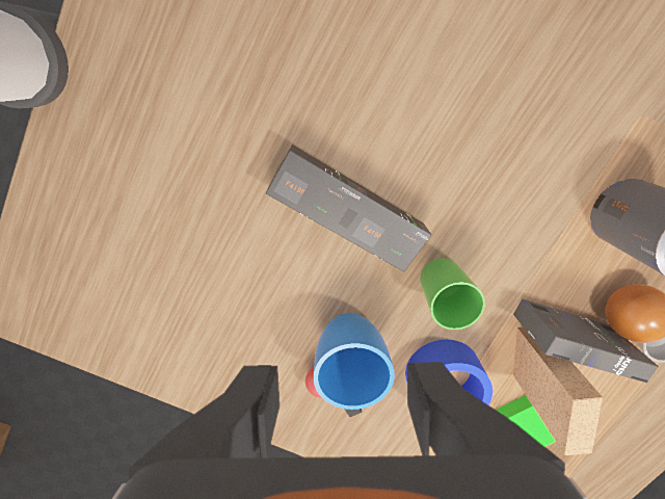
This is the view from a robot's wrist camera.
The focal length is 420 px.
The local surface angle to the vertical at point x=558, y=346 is 89°.
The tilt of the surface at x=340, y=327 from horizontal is 84°.
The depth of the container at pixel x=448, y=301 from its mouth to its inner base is 61 millimeters.
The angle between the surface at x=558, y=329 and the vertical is 0°.
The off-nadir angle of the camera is 22°.
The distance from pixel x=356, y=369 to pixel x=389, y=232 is 183 millimeters.
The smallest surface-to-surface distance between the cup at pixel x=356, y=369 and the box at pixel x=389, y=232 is 75 millimeters.
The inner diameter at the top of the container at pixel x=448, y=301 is 52 millimeters.
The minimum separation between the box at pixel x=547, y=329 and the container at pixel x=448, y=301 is 78 millimeters.
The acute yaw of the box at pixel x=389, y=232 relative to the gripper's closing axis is 33°.
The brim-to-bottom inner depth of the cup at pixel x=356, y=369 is 82 millimeters.
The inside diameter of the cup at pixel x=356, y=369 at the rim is 77 millimeters.
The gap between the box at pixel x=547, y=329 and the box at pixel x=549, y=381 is 4 millimeters.
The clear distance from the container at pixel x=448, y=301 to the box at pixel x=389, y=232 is 30 millimeters.
